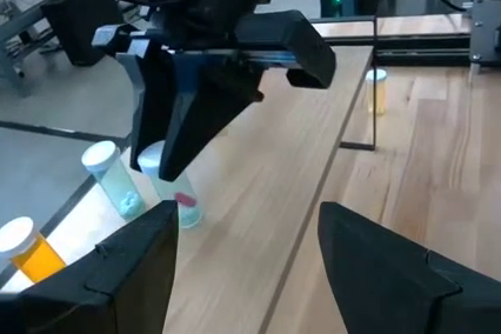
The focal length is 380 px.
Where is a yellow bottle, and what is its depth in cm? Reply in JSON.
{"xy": [21, 245], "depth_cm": 22.7}
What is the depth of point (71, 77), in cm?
311.7
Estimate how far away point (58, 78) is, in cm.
316.2
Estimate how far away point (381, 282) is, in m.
0.075
